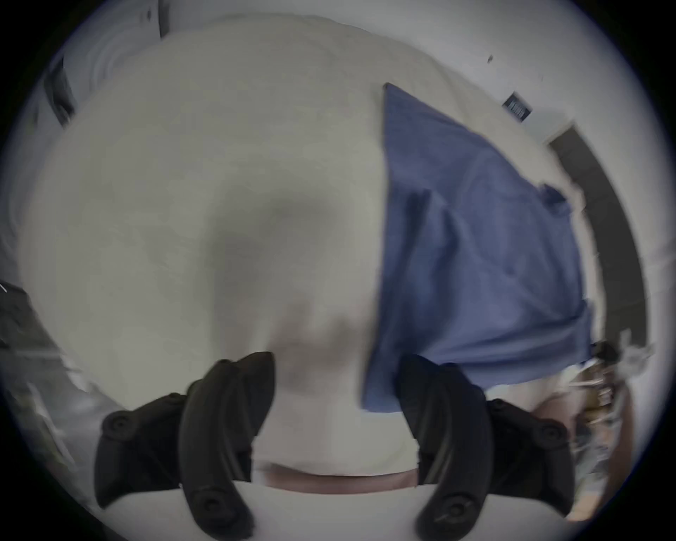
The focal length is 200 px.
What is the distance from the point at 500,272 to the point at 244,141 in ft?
0.915

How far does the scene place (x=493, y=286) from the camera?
163mm

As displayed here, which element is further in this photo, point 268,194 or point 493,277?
point 493,277

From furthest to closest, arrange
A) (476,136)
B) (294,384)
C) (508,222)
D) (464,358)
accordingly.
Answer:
(476,136) > (508,222) > (464,358) > (294,384)

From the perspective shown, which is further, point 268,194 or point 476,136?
point 476,136

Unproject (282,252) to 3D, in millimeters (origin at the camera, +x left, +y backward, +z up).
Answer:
(37, -126, 12)

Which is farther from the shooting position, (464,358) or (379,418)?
(464,358)

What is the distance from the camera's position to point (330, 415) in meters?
0.114

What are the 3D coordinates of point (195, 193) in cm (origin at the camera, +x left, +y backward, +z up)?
(10.7, -11.7, 5.8)

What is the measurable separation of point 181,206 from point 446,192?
9.12 inches

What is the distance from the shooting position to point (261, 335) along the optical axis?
4.50 inches

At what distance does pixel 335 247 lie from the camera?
0.135 m

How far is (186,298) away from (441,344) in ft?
0.608

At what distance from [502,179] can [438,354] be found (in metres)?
0.276

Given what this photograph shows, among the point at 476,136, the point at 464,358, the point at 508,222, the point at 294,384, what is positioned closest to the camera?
the point at 294,384

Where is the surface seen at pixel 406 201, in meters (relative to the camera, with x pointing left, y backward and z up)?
(-0.057, -0.155, 0.059)

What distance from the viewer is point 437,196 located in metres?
0.160

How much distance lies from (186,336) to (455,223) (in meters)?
0.230

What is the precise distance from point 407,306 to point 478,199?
16.0 cm

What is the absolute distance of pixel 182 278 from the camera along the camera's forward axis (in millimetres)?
108

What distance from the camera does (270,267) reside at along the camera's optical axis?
0.123 metres

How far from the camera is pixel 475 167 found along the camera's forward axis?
0.650 feet

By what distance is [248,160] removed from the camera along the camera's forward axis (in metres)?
0.131
